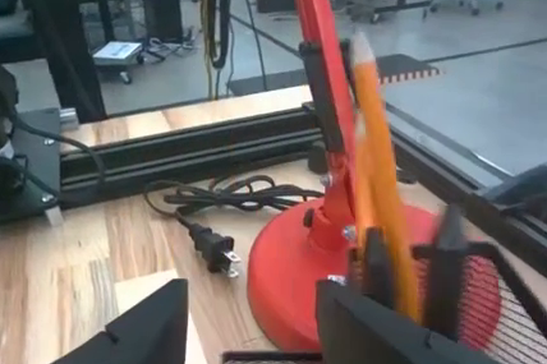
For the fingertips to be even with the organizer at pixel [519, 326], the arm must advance 4.1 inches.
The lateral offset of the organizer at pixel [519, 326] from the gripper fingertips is 6.5 inches right.
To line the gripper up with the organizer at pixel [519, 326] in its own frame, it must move 3.3 inches down.
